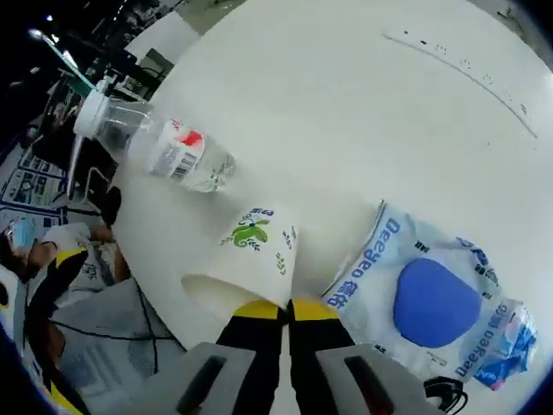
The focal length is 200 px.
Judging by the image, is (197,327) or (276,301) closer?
(276,301)

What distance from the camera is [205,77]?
11.26 inches

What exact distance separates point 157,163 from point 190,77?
30.2 cm

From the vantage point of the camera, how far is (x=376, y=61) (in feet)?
0.570

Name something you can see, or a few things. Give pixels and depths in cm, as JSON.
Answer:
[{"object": "white table", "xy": [349, 106], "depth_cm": 18.1}, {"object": "white paper cup", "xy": [248, 255], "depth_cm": 10.0}]

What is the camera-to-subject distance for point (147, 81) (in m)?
0.387

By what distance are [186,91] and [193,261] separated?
12.09 inches

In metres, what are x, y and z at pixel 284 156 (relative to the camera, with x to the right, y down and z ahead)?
(0.008, -0.053, 0.200)

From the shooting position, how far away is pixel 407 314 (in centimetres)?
12.3

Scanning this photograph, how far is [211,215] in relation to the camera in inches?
8.91

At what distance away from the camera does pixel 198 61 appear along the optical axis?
31.4 centimetres

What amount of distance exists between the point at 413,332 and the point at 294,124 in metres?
0.243

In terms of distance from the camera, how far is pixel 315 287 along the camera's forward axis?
0.171 metres

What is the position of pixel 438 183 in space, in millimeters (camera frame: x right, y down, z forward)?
(152, -23, 137)

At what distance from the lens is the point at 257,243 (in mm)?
108

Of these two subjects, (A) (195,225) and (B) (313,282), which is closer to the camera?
(B) (313,282)

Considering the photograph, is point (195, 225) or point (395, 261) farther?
point (195, 225)

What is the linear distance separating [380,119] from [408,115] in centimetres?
3.4
